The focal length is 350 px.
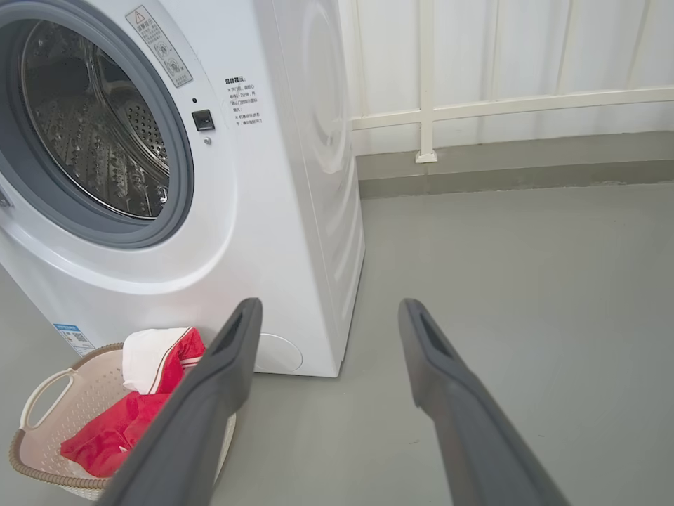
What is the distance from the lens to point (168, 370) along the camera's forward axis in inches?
19.87

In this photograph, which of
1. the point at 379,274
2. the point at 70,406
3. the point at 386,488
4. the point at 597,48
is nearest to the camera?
the point at 386,488

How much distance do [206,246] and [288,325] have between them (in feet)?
0.548

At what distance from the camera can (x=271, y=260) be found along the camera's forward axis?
1.465 ft

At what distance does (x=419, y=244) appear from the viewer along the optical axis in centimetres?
89.3

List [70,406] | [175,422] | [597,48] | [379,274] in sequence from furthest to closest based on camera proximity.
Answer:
[597,48] > [379,274] > [70,406] > [175,422]

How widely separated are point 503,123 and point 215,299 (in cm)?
106.2

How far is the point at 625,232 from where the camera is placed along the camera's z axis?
0.807 meters

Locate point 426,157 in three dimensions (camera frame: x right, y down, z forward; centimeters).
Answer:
(28.2, -30.3, 109.7)

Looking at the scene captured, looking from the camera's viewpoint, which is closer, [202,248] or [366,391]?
[202,248]

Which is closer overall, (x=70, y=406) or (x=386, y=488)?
(x=386, y=488)

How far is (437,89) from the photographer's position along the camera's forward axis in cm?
104.6

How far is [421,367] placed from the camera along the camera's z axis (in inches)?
3.27

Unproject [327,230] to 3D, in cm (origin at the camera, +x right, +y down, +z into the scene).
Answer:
(-1.5, -3.3, 51.8)

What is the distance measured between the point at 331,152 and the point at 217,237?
22.7 cm

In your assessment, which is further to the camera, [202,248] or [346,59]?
[346,59]

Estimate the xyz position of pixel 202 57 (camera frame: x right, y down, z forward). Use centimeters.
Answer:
(-13.0, -18.9, 31.9)

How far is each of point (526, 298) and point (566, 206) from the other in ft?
1.356

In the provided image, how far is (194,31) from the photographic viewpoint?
307mm

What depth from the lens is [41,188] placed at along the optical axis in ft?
1.584

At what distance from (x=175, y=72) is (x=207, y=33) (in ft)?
0.218

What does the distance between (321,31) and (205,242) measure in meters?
0.343

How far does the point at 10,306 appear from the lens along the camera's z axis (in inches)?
37.42
